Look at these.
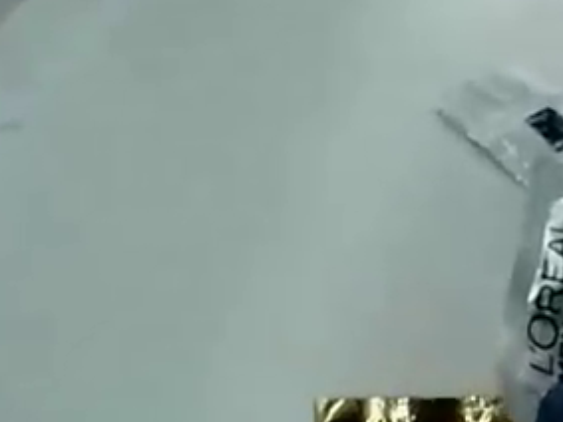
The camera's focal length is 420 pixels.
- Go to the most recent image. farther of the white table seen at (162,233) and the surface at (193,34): surface at (193,34)
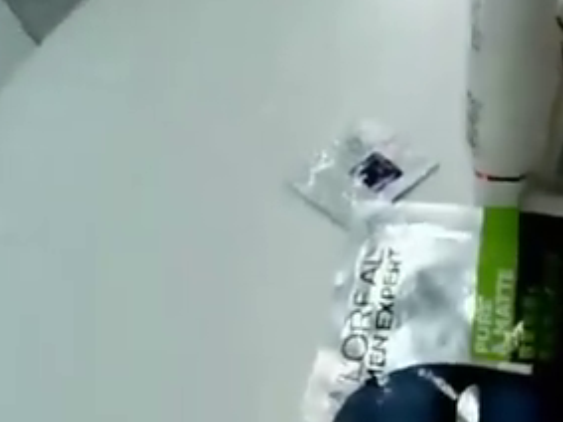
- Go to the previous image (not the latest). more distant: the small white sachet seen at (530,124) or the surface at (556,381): small white sachet seen at (530,124)
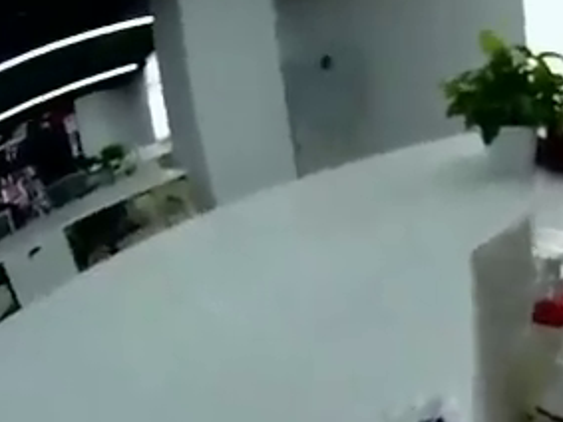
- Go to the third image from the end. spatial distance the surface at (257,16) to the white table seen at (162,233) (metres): 0.169
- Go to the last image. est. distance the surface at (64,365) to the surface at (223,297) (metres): 0.281
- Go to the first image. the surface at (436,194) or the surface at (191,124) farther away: surface at (191,124)
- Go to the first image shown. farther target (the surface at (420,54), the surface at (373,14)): surface at (373,14)
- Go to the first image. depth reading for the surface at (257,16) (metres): 0.270
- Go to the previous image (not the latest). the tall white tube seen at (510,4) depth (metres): 0.097
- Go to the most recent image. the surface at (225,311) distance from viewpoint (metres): 0.581
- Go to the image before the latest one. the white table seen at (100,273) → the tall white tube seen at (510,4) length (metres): 0.270
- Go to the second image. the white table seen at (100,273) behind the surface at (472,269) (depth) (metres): 0.098
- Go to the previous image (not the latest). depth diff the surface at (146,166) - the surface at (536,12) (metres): 0.218
